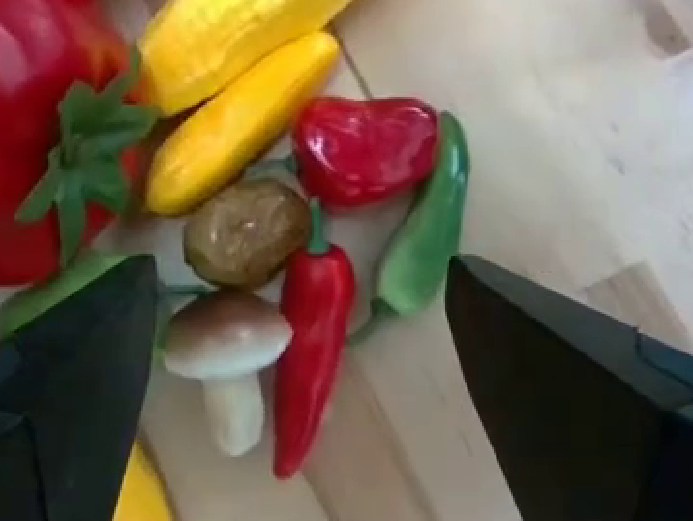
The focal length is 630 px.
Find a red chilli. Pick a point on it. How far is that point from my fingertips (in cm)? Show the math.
Where the fingertips would meet: at (320, 288), depth ≈ 10.9 cm
Red chilli: at (308, 330), depth ≈ 14.3 cm
Forward = object depth - fingertip depth = 14.3 - 10.9 = 3.4 cm
Right of the fingertips ≈ 0.1 cm
Down from the fingertips ≈ 1.5 cm
Total distance = √(forward² + right² + down²) = √(3.4² + 0.1² + 1.5²) = 3.7 cm
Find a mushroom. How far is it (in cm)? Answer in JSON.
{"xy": [221, 351], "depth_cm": 13.2}
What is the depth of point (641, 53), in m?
0.17
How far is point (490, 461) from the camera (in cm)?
14.7
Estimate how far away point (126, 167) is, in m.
0.15
